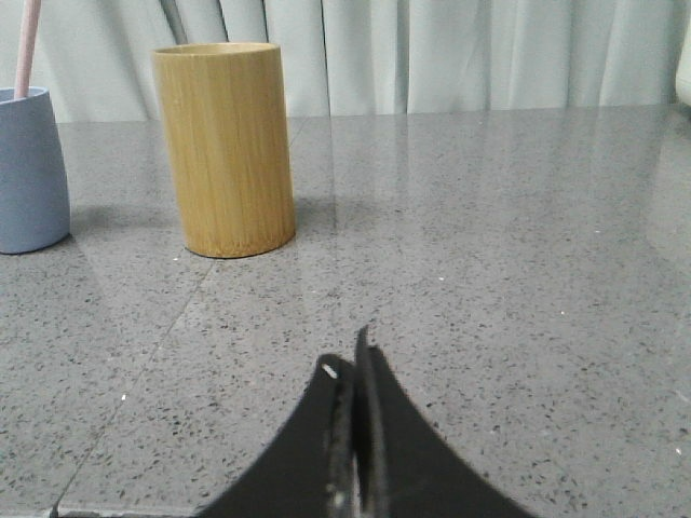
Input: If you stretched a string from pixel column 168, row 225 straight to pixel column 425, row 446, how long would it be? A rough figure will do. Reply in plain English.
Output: Pixel column 425, row 446 lies at a distance from pixel column 168, row 225 of about 15 inches.
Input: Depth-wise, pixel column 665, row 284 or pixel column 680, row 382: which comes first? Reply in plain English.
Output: Of pixel column 665, row 284 and pixel column 680, row 382, the one in front from the camera's view is pixel column 680, row 382.
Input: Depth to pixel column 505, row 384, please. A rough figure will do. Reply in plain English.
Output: By my estimate, pixel column 505, row 384 is 9 inches from the camera.
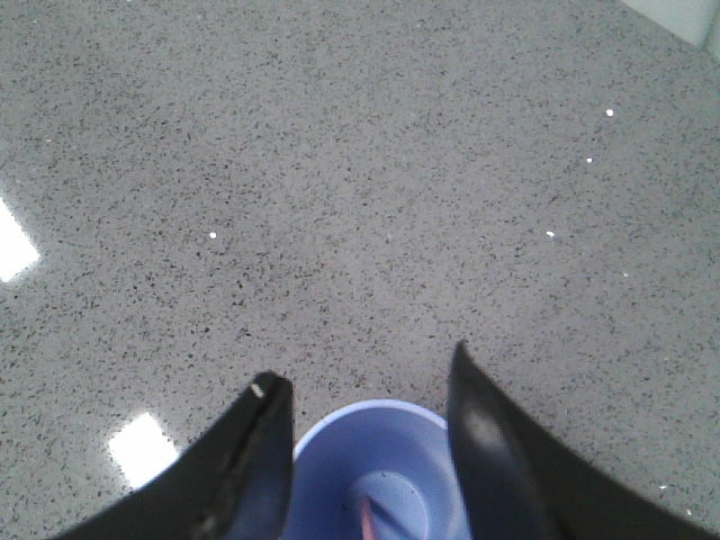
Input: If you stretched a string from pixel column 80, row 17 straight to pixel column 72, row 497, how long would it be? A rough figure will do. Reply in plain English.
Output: Pixel column 72, row 497 lies at a distance from pixel column 80, row 17 of about 15 inches.
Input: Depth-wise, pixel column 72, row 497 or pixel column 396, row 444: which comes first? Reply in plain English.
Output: Of pixel column 72, row 497 and pixel column 396, row 444, the one in front from the camera's view is pixel column 396, row 444.
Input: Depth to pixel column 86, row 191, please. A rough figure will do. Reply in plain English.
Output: By my estimate, pixel column 86, row 191 is 15 inches from the camera.
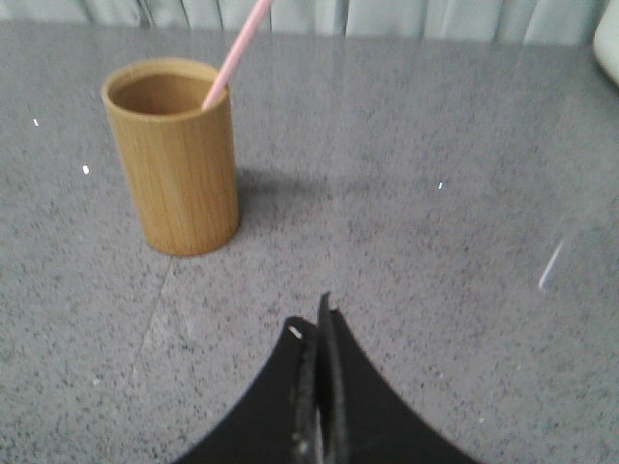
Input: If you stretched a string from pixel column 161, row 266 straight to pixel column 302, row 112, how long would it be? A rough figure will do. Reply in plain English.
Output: Pixel column 302, row 112 lies at a distance from pixel column 161, row 266 of about 10 inches.
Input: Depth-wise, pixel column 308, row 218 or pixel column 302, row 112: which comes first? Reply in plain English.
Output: Of pixel column 308, row 218 and pixel column 302, row 112, the one in front from the camera's view is pixel column 308, row 218.
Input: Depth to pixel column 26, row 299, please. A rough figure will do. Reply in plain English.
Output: By my estimate, pixel column 26, row 299 is 14 inches from the camera.
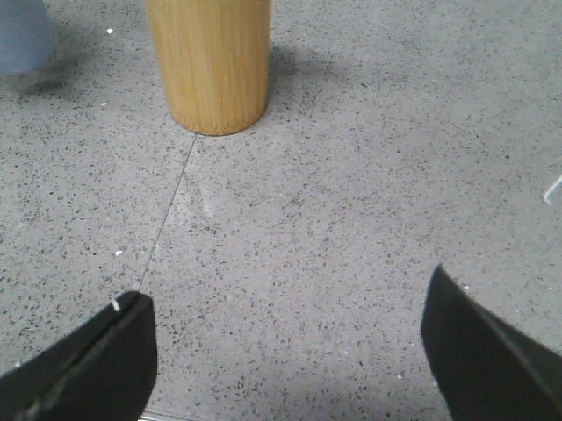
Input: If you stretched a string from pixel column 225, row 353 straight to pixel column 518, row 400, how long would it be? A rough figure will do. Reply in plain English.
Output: Pixel column 518, row 400 lies at a distance from pixel column 225, row 353 of about 8 inches.
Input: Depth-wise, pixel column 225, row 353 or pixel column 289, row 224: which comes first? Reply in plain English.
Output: Of pixel column 225, row 353 and pixel column 289, row 224, the one in front from the camera's view is pixel column 225, row 353.
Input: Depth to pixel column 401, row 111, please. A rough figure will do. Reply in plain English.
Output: By my estimate, pixel column 401, row 111 is 14 inches from the camera.
